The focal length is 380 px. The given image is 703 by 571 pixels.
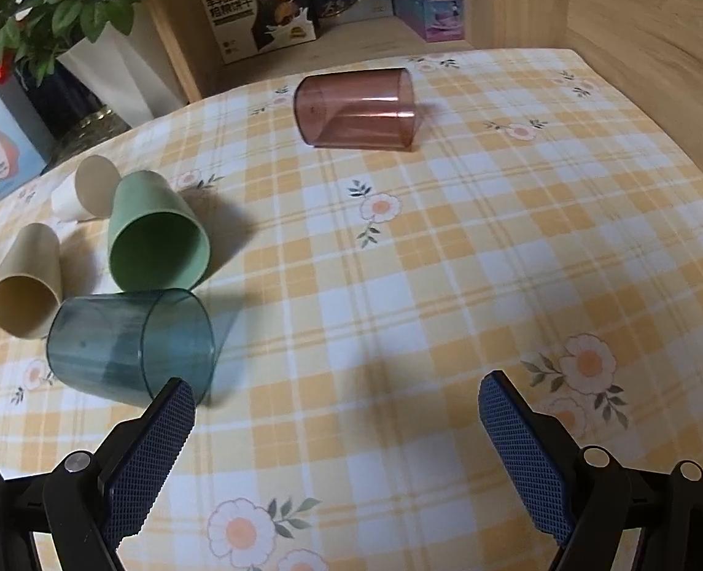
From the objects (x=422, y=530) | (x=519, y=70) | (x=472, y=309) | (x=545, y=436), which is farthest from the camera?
(x=519, y=70)

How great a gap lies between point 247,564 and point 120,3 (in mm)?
491

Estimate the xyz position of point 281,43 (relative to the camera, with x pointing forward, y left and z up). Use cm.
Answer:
(55.3, 11.6, 41.9)

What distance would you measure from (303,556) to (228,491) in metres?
0.053

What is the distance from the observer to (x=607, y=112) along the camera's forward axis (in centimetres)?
31.8

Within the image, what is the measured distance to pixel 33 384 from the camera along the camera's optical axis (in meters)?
0.223

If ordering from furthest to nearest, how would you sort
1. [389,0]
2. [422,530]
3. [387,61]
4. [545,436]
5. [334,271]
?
[389,0], [387,61], [334,271], [422,530], [545,436]

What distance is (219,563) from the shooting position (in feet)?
0.489

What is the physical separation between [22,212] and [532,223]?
620 mm

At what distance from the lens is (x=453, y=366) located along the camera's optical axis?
0.197 m

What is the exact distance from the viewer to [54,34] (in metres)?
0.250

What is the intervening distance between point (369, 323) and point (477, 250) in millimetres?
86

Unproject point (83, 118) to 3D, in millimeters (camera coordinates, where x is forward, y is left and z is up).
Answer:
(579, 545, 344)

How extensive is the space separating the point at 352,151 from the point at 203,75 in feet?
0.973

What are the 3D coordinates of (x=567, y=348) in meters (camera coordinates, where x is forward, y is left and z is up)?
(0.191, -0.124, -0.036)

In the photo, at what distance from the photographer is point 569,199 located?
9.95 inches

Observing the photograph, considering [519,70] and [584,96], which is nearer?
[584,96]

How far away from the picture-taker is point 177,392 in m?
0.098

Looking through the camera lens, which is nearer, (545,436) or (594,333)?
(545,436)

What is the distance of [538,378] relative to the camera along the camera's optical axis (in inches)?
7.26

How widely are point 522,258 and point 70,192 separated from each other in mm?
383

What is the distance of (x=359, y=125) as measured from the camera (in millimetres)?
289

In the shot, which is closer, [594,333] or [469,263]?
[594,333]
